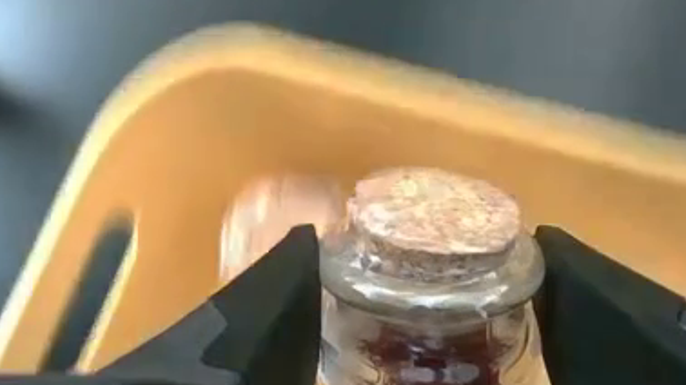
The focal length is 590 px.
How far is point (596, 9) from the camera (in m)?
0.208
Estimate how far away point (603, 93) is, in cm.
20.0
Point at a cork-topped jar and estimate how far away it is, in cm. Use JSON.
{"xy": [432, 262], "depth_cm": 8.7}
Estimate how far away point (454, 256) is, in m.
0.087
